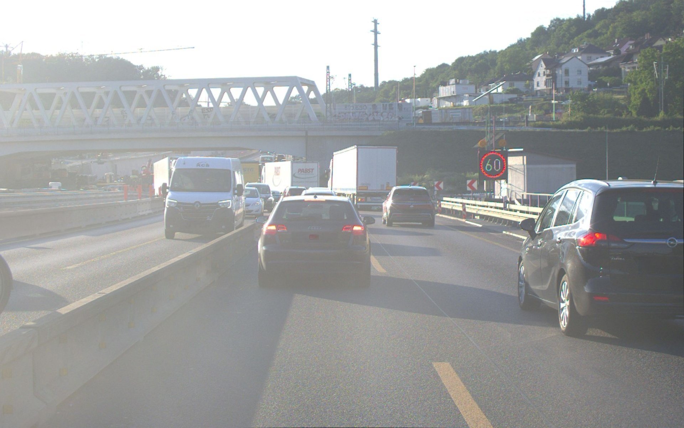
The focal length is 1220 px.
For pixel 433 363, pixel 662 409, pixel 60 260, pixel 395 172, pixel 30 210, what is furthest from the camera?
pixel 395 172

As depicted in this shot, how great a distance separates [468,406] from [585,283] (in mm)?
4216

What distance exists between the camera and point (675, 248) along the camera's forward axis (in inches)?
446

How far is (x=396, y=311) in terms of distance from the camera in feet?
50.6

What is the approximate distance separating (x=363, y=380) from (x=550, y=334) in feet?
12.3

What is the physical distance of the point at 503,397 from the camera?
904 cm

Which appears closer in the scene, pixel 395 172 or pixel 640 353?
pixel 640 353

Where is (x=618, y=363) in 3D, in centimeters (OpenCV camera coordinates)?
(250, 137, 1096)

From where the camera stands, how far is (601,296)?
11.6 meters

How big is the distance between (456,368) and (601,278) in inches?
76.7

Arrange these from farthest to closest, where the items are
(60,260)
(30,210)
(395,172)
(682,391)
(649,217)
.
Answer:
(395,172) → (30,210) → (60,260) → (649,217) → (682,391)

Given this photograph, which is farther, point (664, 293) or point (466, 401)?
point (664, 293)

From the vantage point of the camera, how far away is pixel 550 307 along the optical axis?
576 inches

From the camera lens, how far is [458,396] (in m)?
9.09

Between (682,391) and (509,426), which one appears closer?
(509,426)

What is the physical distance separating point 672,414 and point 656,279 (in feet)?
10.2

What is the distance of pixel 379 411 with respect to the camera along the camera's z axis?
27.9 feet

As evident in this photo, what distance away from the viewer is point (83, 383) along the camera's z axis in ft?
28.9

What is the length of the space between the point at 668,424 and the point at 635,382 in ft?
6.02

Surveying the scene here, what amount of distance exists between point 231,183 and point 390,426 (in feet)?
101

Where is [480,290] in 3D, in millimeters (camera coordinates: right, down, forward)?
(2146, 1231, 18681)

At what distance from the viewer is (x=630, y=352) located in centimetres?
1166

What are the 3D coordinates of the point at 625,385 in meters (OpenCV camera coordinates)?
(2.28, 1.38, 9.73)
